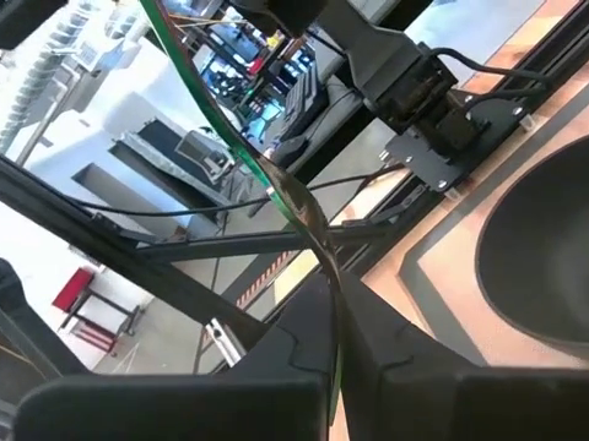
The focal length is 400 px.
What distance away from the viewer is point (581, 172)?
0.876ft

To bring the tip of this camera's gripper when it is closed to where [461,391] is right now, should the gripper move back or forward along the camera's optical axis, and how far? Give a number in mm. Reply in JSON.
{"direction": "back", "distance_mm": 69}

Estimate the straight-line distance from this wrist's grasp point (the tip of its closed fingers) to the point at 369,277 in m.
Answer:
0.392

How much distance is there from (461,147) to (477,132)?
0.023m

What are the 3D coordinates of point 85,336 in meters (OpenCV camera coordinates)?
(-2.706, 1.500, 5.101)

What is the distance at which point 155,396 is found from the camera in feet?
0.114

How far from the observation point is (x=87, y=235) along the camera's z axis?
1.457 feet

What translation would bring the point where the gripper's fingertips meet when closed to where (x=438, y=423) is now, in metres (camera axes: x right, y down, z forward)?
(0.006, 0.004, -0.064)

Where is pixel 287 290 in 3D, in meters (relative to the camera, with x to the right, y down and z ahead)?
(-0.011, 0.109, 0.619)

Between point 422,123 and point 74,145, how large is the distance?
522.6cm

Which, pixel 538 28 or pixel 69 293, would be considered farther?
pixel 69 293

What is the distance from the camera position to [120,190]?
193.10 inches

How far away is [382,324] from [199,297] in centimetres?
44.8

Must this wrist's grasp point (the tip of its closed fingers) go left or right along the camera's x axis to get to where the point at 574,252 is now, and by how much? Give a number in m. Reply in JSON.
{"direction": "right", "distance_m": 0.178}

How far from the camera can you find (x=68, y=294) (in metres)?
4.955

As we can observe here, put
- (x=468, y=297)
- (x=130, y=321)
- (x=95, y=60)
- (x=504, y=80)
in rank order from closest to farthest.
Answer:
(x=468, y=297), (x=504, y=80), (x=95, y=60), (x=130, y=321)

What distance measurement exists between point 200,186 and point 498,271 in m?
4.688

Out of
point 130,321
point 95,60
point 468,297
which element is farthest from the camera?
point 130,321

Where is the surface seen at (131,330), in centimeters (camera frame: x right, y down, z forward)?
(-212.8, 143.8, 517.9)

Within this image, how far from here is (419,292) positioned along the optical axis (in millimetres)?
405

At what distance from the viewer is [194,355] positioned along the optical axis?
310.7 cm

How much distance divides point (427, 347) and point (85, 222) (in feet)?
1.495

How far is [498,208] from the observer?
28.4 centimetres

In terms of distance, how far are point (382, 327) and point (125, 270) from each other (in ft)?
1.461

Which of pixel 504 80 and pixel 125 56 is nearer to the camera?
pixel 504 80

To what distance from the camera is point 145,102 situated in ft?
15.956

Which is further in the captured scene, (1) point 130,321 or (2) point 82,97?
(1) point 130,321
